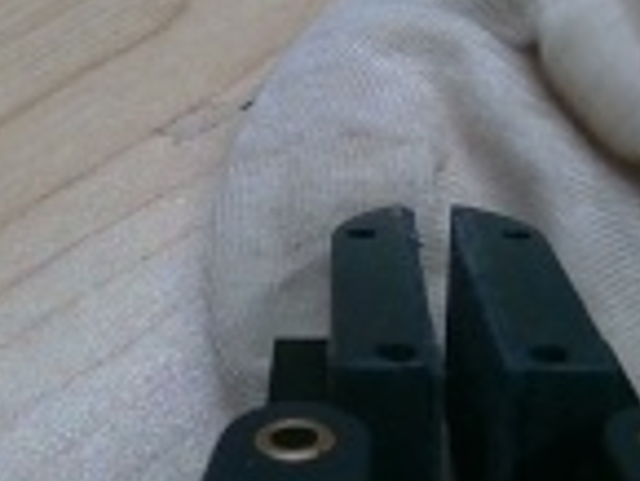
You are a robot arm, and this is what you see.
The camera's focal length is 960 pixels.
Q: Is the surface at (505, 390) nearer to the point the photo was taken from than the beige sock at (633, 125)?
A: yes
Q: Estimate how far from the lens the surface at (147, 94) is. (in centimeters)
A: ~13.5 cm
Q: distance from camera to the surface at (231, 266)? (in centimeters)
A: ~10.5 cm
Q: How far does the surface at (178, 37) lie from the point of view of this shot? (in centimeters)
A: ~14.1 cm
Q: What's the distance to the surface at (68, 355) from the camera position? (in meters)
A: ~0.114 m
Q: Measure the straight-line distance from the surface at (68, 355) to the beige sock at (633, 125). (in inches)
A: ~2.8 in
